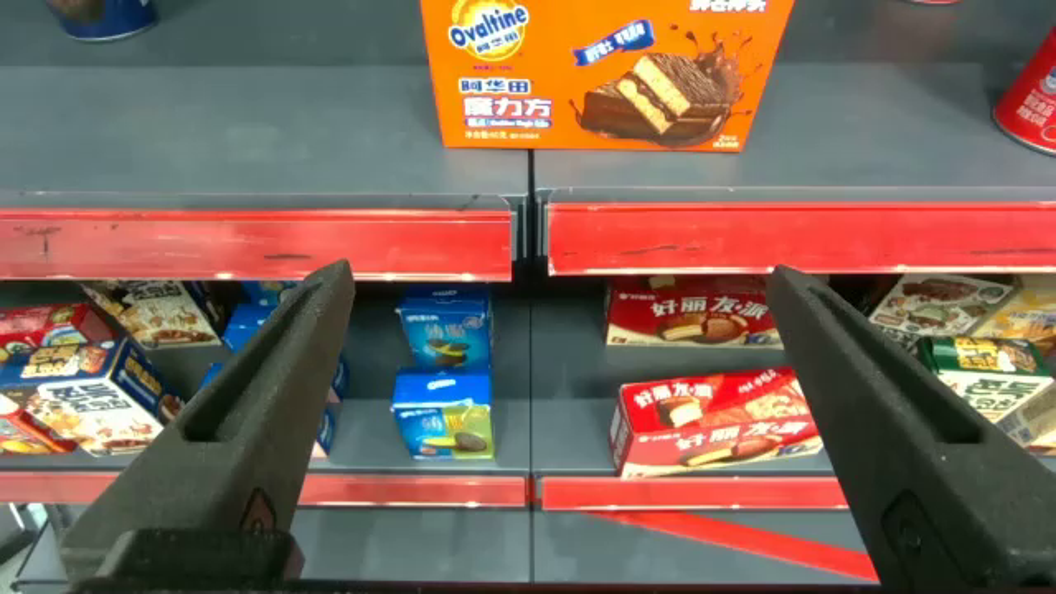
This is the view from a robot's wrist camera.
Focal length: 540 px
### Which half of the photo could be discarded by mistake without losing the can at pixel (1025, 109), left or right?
left

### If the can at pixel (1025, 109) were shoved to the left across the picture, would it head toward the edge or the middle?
the middle

